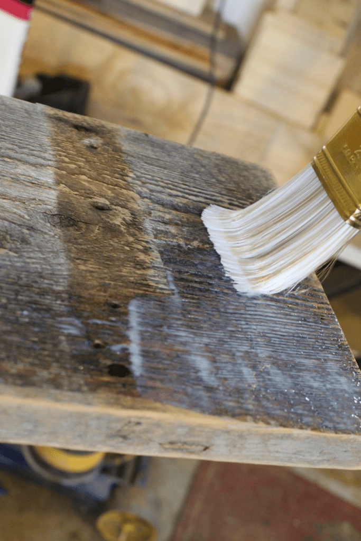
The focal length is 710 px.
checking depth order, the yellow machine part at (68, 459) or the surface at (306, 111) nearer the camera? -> yellow machine part at (68, 459)
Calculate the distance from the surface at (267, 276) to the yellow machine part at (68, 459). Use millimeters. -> 403
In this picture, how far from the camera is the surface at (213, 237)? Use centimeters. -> 51
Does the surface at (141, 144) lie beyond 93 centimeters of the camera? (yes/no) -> no
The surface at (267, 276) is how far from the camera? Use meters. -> 0.50
